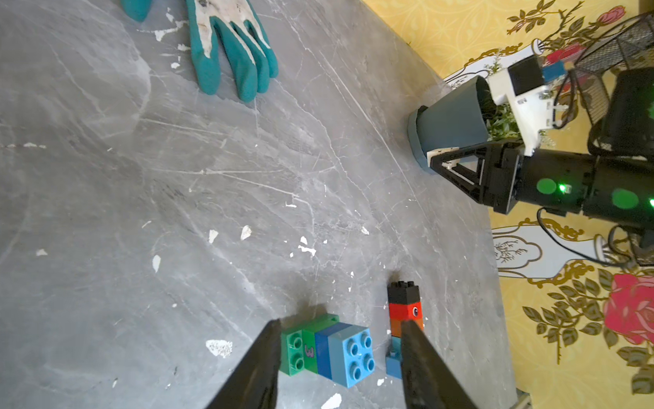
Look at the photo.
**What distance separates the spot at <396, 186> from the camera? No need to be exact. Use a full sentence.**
From the viewpoint of this photo, the spot at <396, 186> is 17in away.

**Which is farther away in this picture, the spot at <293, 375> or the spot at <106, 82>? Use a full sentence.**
Ranking the spot at <293, 375> and the spot at <106, 82> by depth, the farther comes out as the spot at <293, 375>.

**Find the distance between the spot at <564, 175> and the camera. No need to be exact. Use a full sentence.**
The spot at <564, 175> has a depth from the camera of 8in.

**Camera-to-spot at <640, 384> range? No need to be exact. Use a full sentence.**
The distance between the camera and the spot at <640, 384> comes out to 20in.

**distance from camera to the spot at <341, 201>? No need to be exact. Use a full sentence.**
The camera depth at the spot at <341, 201> is 13in.

